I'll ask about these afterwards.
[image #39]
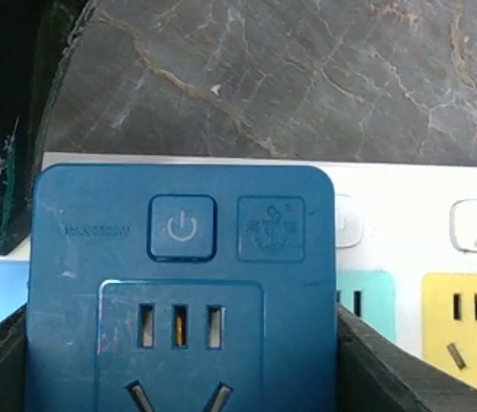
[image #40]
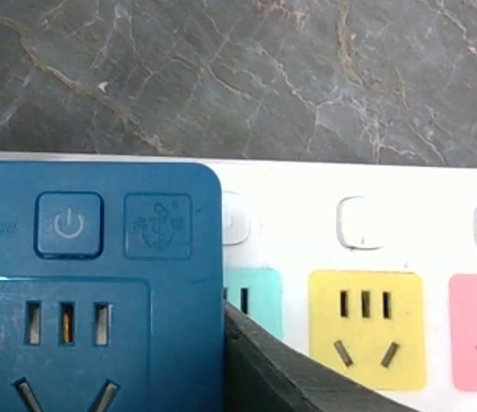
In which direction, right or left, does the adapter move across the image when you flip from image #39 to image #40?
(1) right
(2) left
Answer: 2
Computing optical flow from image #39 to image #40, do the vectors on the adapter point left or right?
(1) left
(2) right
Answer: 1
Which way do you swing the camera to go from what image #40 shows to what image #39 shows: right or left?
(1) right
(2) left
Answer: 2
